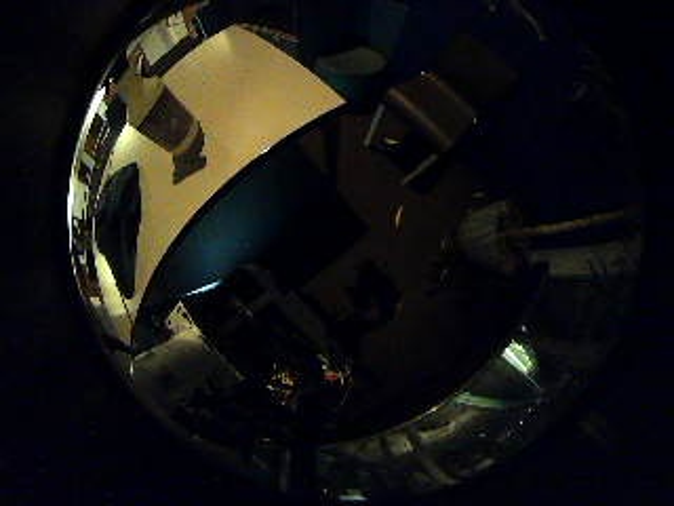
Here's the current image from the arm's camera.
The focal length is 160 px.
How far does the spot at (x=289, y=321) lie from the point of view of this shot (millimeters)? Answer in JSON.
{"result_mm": 548}

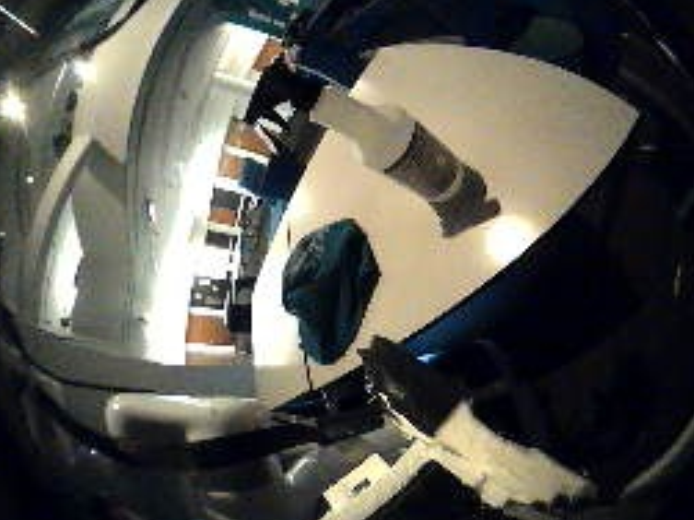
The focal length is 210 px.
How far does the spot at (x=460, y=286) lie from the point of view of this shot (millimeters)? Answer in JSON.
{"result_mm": 244}

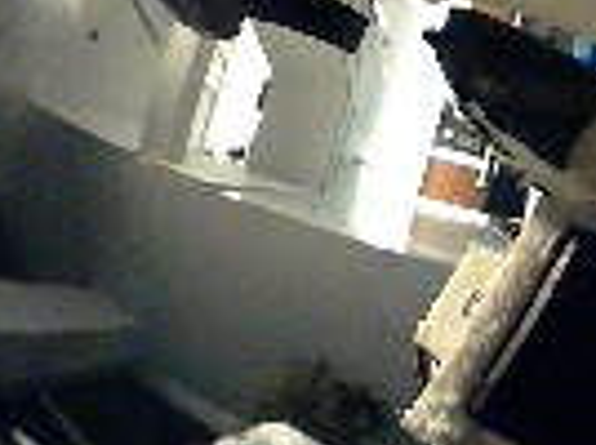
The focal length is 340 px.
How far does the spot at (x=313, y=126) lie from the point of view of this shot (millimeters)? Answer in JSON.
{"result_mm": 3506}

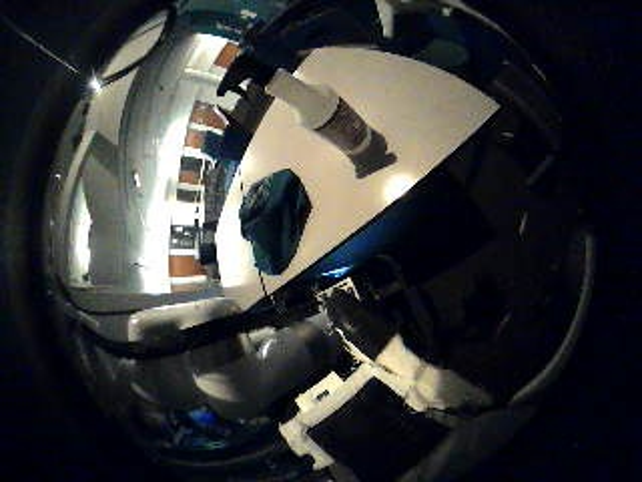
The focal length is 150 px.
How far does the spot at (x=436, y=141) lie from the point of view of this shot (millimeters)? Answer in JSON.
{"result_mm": 186}

